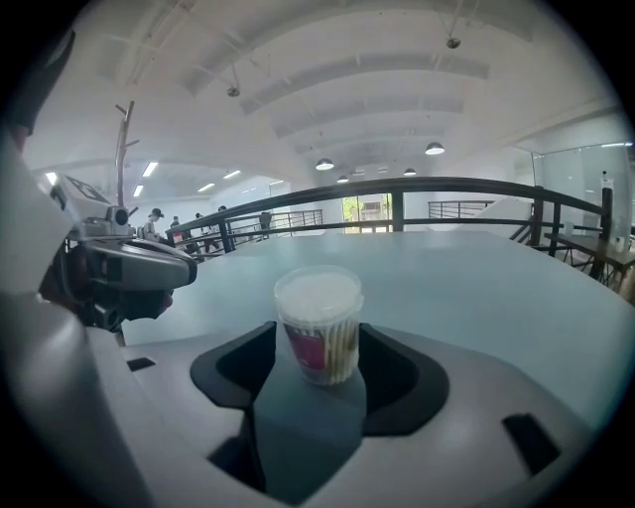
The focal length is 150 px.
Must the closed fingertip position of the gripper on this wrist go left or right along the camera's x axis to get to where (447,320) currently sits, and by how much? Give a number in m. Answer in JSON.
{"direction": "right", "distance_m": 0.181}

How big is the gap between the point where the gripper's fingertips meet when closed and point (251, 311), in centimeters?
16.6

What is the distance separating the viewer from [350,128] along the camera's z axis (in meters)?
4.00

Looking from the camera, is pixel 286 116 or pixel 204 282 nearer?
pixel 204 282

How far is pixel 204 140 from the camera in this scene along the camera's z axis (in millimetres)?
2430

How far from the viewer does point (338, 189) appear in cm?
83.7

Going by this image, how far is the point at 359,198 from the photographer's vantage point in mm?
6014

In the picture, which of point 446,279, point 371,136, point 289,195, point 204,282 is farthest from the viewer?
point 371,136

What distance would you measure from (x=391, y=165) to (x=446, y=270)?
6944mm

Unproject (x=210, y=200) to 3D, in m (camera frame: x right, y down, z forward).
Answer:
(-4.703, -2.261, 5.668)

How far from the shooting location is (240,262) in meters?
0.52

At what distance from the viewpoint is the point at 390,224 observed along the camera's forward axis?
81.7 cm

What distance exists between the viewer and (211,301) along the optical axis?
0.865ft

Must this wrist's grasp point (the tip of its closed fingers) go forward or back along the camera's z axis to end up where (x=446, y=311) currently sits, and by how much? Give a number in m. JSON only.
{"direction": "forward", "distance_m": 0.060}

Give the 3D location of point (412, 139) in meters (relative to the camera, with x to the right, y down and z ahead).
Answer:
(3.359, -3.955, 4.001)

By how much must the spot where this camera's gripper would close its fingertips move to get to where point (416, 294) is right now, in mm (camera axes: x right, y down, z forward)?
(176, 19, 116)

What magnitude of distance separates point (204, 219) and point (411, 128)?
19.641 ft

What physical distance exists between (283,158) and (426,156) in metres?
5.60

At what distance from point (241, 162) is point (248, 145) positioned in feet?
1.79

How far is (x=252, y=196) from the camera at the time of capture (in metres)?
5.65

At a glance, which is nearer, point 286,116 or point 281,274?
point 281,274

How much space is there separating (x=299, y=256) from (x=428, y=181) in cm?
79.2

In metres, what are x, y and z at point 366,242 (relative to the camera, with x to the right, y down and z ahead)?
(0.201, -0.037, 0.586)

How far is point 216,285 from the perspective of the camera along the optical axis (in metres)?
0.34

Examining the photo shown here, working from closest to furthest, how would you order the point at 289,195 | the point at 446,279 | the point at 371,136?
the point at 446,279, the point at 289,195, the point at 371,136

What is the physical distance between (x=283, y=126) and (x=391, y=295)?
5553 mm

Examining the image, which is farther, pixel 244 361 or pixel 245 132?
pixel 245 132
